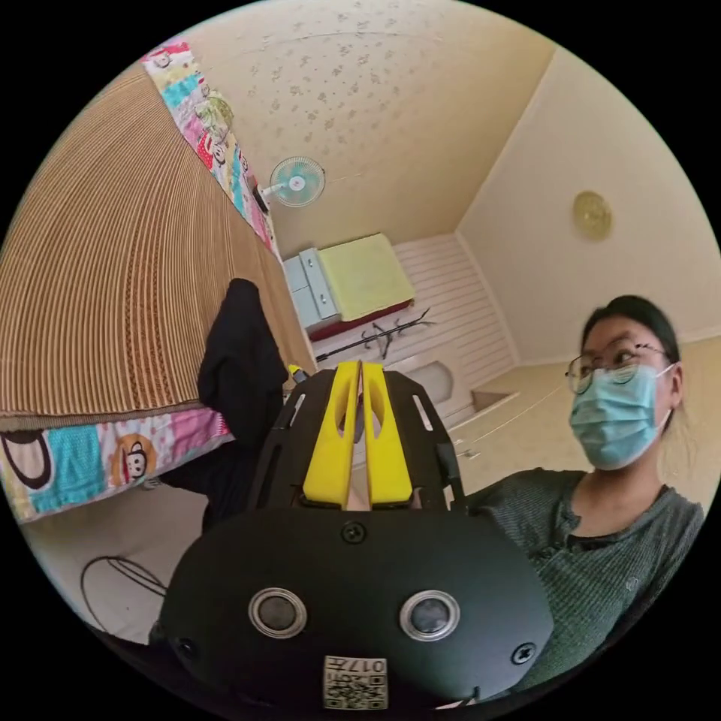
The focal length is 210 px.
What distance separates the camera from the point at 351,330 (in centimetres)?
304.3

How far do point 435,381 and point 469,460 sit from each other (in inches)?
72.93

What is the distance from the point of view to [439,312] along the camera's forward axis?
10.345ft

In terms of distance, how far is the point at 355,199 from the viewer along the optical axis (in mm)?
2063

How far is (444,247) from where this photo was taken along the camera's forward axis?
324.8 centimetres

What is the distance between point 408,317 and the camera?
121.68 inches

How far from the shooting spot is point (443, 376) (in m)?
3.111

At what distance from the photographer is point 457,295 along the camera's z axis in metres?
3.191

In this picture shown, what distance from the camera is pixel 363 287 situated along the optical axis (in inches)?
107.57

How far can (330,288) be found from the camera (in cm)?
261.3

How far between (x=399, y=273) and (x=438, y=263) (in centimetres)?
97.5

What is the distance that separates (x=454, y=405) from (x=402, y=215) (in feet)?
9.723

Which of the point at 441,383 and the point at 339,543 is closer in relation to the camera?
the point at 339,543

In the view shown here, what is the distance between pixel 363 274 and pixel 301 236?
994mm

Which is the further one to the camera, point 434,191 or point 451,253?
point 451,253

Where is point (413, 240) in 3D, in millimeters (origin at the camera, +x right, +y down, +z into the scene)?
(843, -2203, 3237)

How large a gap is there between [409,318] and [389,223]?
146.7cm

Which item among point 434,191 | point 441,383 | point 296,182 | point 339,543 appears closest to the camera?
point 339,543

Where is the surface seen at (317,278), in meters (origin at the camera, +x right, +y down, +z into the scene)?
(-0.622, -1.160, 2.571)

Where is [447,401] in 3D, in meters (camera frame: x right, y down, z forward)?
(1.265, 0.523, 3.083)

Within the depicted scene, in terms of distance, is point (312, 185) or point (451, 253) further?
point (451, 253)

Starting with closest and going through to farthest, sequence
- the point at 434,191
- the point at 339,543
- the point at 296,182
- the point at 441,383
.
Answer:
the point at 339,543, the point at 296,182, the point at 434,191, the point at 441,383

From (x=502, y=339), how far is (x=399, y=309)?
6.211ft
